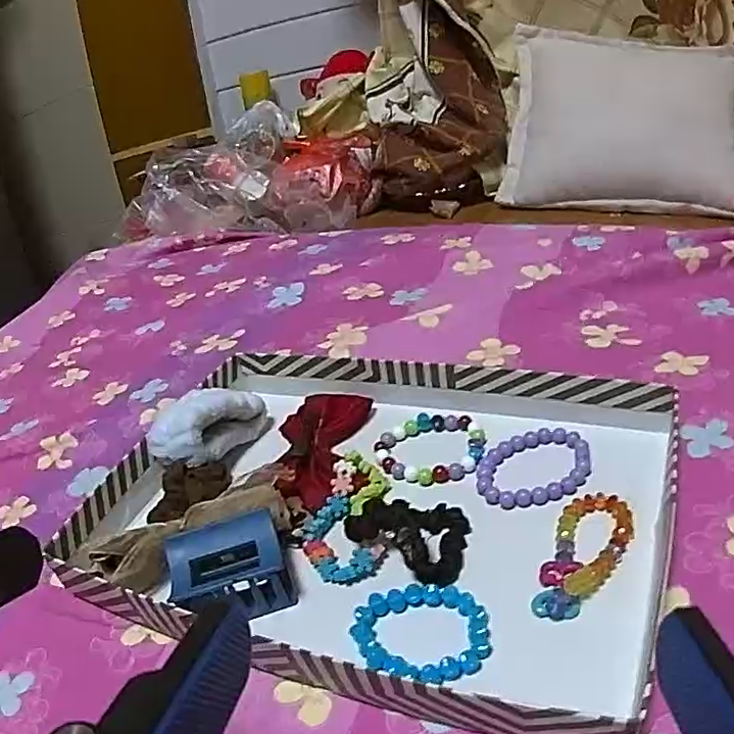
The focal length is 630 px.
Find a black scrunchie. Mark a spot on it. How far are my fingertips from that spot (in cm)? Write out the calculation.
Where the fingertips would meet: at (452, 617), depth ≈ 12.9 cm
Black scrunchie: at (393, 523), depth ≈ 32.0 cm
Forward = object depth − fingertip depth = 32.0 − 12.9 = 19.1 cm
Right of the fingertips ≈ -2.9 cm
Down from the fingertips ≈ 0.4 cm
Total distance = √(forward² + right² + down²) = √(19.1² + (-2.9)² + 0.4²) = 19.3 cm
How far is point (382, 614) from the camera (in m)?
0.298
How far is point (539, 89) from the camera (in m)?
0.924
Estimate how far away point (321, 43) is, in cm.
106.0
